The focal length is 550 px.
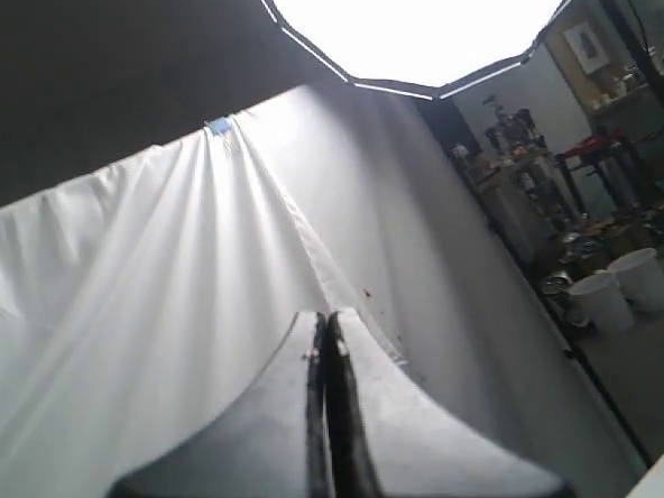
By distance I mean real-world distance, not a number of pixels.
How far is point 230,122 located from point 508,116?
4203 mm

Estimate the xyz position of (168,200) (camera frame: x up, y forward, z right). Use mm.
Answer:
(107, 1196, -356)

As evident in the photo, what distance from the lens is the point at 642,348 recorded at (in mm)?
3437

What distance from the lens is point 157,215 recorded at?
1.174 metres

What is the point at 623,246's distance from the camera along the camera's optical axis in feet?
14.673

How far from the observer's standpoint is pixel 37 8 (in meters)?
2.650

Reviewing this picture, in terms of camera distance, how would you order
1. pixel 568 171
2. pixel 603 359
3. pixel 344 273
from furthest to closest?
1. pixel 568 171
2. pixel 603 359
3. pixel 344 273

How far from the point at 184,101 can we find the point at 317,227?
2.603 meters

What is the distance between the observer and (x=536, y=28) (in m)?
1.237

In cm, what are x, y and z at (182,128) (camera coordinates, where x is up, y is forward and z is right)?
(78.7, 356.0, -97.7)

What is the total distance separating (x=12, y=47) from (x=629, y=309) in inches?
161.34

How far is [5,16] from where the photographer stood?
8.532 feet

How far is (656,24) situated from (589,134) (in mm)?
983

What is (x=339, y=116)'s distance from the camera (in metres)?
1.501

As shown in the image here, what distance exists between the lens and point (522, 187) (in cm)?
492.3

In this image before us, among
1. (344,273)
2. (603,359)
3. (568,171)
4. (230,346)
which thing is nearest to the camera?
(230,346)

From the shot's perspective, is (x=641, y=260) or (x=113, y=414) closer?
(x=113, y=414)

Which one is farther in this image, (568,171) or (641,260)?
(568,171)

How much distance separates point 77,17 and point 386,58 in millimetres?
2212

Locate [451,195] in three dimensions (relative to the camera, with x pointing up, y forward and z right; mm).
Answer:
(158, 1632, 352)

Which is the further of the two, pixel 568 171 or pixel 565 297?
pixel 568 171

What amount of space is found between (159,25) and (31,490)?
284.0 cm

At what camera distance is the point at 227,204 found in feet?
4.113
